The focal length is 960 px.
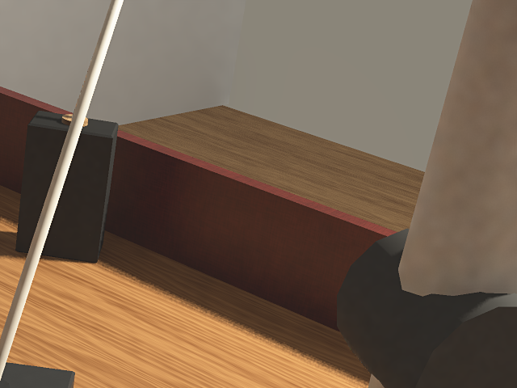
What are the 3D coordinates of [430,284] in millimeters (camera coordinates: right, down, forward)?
(98, 51, 551)

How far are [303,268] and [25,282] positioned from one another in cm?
33.2

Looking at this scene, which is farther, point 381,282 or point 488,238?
point 381,282

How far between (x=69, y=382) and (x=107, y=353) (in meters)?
0.105

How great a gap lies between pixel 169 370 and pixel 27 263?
0.588 ft

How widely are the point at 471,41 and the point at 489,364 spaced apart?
180mm

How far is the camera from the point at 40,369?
2.429 ft

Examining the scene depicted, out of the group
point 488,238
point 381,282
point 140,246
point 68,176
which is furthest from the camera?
point 140,246

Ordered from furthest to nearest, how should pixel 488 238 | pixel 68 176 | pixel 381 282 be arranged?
pixel 68 176 > pixel 381 282 > pixel 488 238

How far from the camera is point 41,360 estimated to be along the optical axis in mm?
805

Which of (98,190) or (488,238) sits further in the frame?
(98,190)

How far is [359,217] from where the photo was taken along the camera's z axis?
406.9cm

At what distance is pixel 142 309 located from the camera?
0.923m

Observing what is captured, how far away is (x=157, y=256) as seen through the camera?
1.047 meters

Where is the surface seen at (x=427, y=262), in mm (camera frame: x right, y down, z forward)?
(97, 39, 552)

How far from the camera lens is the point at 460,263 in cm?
53.9

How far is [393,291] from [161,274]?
46.9 centimetres

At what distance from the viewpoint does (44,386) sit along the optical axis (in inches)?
28.32

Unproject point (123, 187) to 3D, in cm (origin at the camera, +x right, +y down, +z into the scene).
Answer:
(-14.8, -0.7, 106.2)

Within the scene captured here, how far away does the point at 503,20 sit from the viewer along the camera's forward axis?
1.655ft

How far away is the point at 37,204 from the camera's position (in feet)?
3.208

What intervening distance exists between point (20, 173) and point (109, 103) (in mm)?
3518
